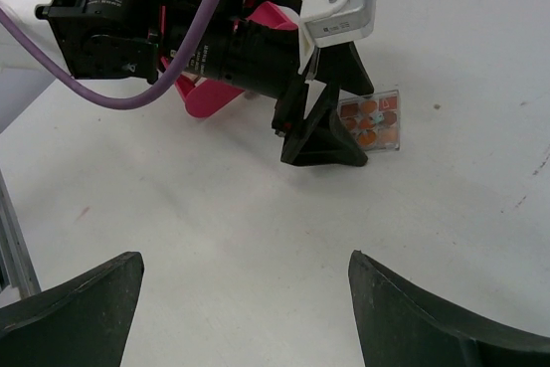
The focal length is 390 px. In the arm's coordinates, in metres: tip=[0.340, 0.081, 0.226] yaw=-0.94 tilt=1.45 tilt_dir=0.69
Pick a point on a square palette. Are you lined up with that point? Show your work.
Square palette: pixel (371, 117)
Where the gripper would land, going straight down: (358, 364)
Error right in the picture ≈ 0.046 m
Error up in the picture ≈ 0.243 m
Picture right, in the arm's axes = (cos(yaw), sin(yaw)) = (cos(-0.94), sin(-0.94)) = (0.590, -0.808)
Picture up, in the arm's axes = (-sin(yaw), cos(yaw)) = (0.808, 0.590)
Move = error right × picture right + error up × picture up = 0.046 × (0.590, -0.808) + 0.243 × (0.808, 0.590) = (0.223, 0.106) m
Goal = tip + move = (0.340, 0.081) + (0.223, 0.106) = (0.563, 0.187) m
Length of the move = √(0.223² + 0.106²) = 0.247 m
Lined up (within 0.02 m)? 0.247 ≥ 0.02, so no
